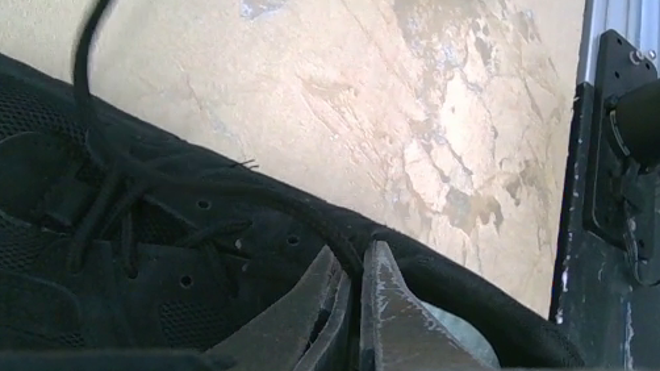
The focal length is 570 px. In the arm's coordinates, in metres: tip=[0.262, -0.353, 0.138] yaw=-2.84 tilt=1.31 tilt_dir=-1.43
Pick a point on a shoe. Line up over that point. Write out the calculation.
Shoe: at (7, 247)
Spot straight below the gripper: (218, 321)
Gap right in the picture ≈ -0.080 m
Gap up in the picture ≈ 0.003 m
Picture right, in the arm's axes = (cos(yaw), sin(yaw)) = (cos(-2.84), sin(-2.84)) = (-0.955, -0.297)
Picture up, in the arm's axes = (-sin(yaw), cos(yaw)) = (0.297, -0.955)
Move = gap right · picture right + gap up · picture up = -0.080 · (-0.955, -0.297) + 0.003 · (0.297, -0.955) = (0.077, 0.021) m
New position = tip + move = (0.262, -0.353) + (0.077, 0.021) = (0.339, -0.332) m
Length of the move = √(0.077² + 0.021²) = 0.080 m
Lined up already (within 0.02 m)? 0.080 ≥ 0.02, so no
